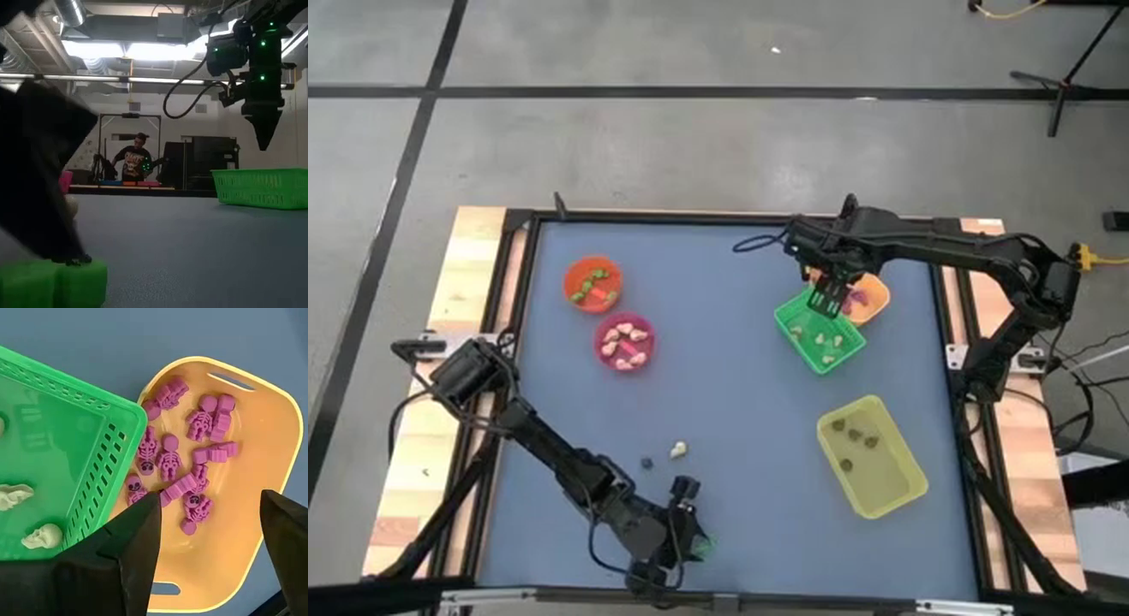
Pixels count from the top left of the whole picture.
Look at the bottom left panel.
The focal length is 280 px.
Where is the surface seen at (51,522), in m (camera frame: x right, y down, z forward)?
(-0.070, 0.042, 0.202)

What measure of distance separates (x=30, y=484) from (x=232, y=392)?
148 millimetres

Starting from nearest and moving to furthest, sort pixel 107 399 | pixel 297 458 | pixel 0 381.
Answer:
pixel 107 399 → pixel 0 381 → pixel 297 458

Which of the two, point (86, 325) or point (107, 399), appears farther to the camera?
point (86, 325)

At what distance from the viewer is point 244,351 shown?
20.4 centimetres

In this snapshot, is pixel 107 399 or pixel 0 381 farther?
pixel 0 381

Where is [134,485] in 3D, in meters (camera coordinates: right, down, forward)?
(-0.013, 0.017, 0.199)

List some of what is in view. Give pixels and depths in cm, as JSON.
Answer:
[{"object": "orange tray", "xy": [270, 479], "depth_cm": 18.3}]

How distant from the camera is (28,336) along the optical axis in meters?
0.172

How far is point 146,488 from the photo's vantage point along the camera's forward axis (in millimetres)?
210

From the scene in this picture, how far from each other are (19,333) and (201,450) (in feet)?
0.447

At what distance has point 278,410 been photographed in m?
0.172

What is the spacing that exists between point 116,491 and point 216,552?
0.352 feet

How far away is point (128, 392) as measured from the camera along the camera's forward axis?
0.193 metres

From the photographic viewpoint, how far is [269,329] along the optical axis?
0.204m

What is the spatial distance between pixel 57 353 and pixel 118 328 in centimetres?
4.1

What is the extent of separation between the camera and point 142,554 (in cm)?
7.8

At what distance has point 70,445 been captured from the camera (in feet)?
0.630
